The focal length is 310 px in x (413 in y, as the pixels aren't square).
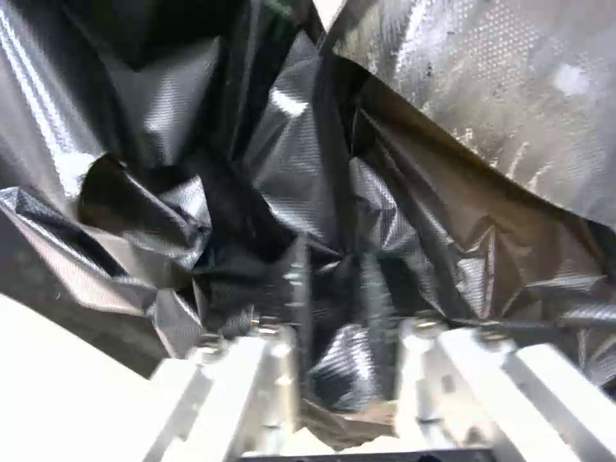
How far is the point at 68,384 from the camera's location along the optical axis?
21.3 cm

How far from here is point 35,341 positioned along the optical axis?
20.1cm

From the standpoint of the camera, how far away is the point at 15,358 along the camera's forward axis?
0.20m

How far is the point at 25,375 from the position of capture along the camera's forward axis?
0.20 metres

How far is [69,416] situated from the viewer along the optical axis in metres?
0.22
